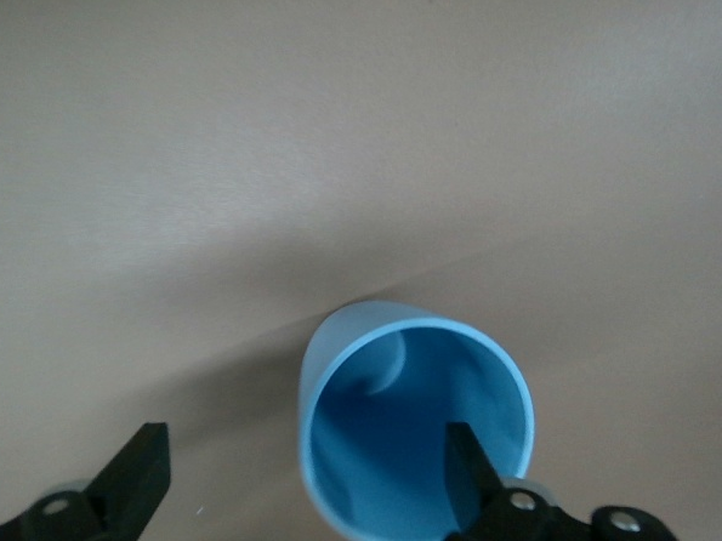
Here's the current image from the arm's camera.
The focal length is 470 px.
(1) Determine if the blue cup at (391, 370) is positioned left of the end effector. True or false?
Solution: False
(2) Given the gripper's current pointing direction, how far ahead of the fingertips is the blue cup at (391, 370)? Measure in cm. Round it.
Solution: 10
